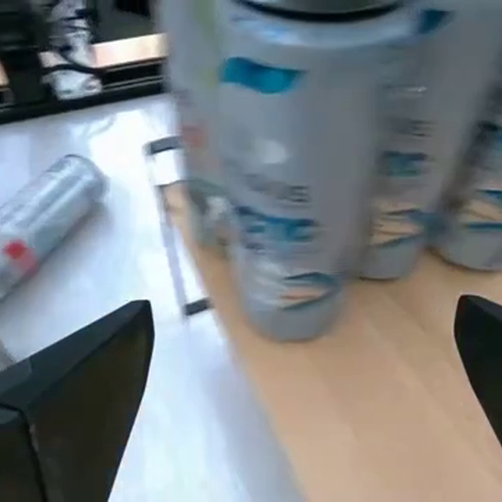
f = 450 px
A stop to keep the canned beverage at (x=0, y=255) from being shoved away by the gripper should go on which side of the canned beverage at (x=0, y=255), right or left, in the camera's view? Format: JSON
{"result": "left"}
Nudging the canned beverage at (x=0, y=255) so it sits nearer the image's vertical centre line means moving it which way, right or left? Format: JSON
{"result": "right"}
